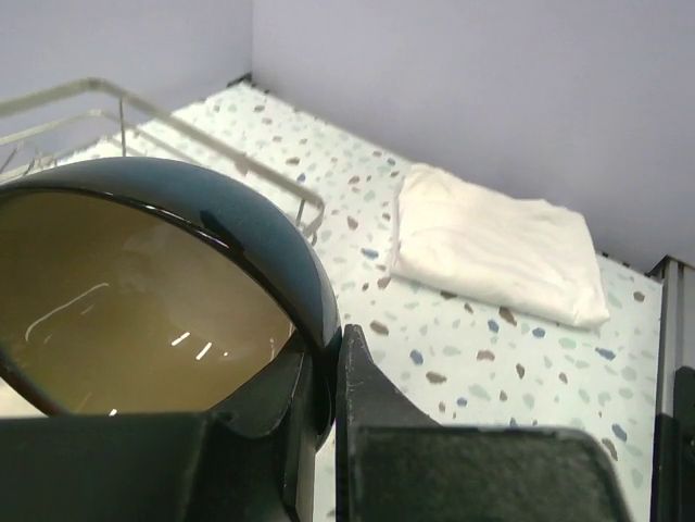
**From the camera, how far is the spot at 420,85? No need to be exact.**
62 cm

**How far is the spot at 400,60 from me, looking through this camera? No need to be exact.**
61 cm

**please estimate depth for the spot at 642,161
No need to be exact.**
52 cm

**Depth reading at the spot at 561,66? No need to be exact.**
51 cm

**What's the distance to the spot at 9,269 from the camera position? No need to be exact.**
13 cm

**Which one's further back, the spot at 667,170 or the spot at 325,339?**
the spot at 667,170

**What's the straight distance from the spot at 561,66 over to the spot at 9,269? No need to be exact.**
58 cm

